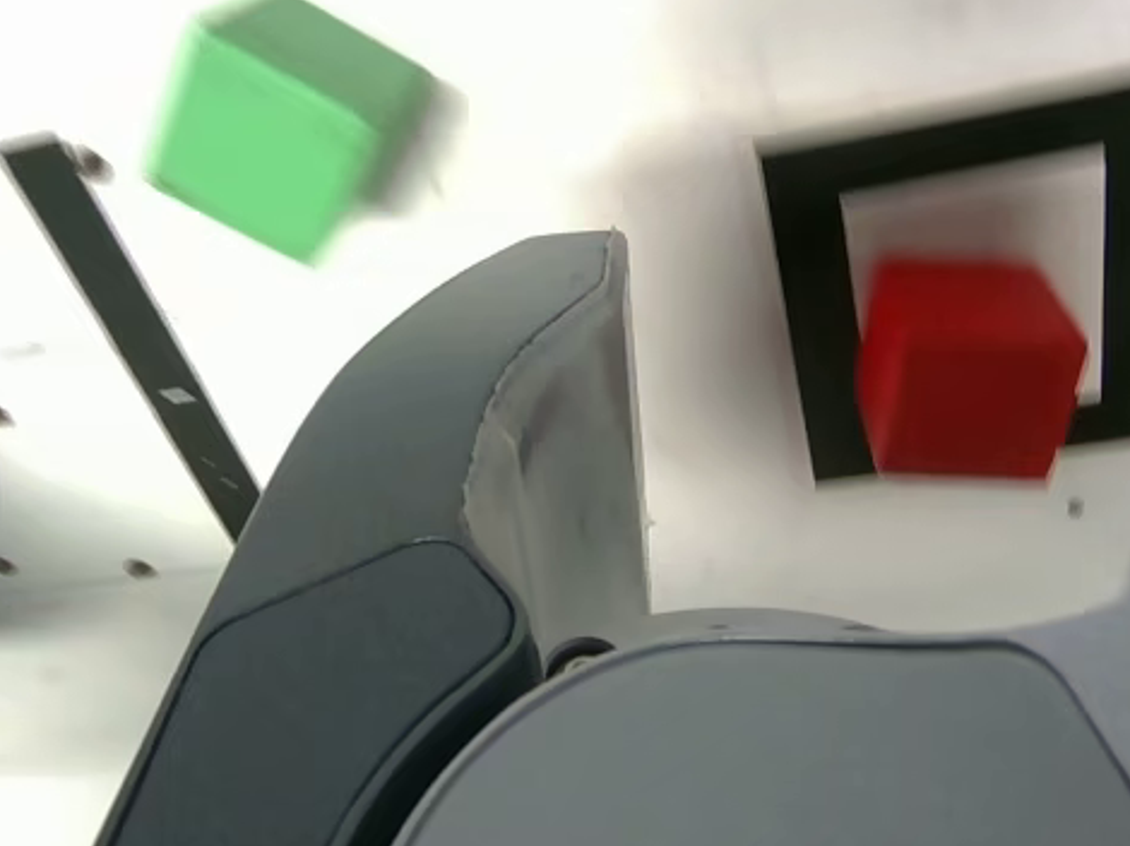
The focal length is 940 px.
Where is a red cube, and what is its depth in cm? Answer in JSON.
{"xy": [965, 368], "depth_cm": 20.7}
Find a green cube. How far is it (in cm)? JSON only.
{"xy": [284, 121], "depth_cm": 18.9}
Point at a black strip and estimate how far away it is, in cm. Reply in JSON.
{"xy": [116, 330], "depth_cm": 26.8}
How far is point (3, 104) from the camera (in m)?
0.235
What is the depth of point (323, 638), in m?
0.069
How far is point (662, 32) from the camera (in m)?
0.214
